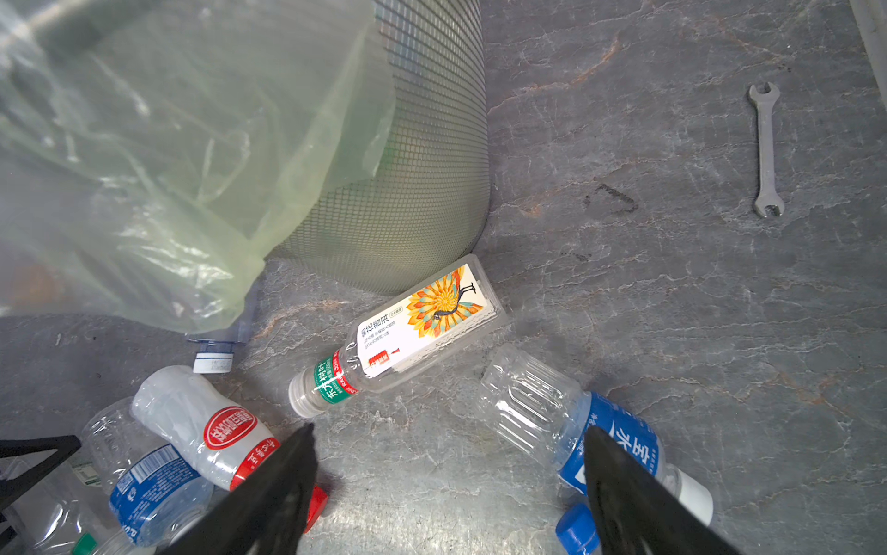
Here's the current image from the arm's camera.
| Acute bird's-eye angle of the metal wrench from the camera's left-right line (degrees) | 77 |
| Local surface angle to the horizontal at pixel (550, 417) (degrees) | 2 |
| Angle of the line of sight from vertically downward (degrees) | 20 |
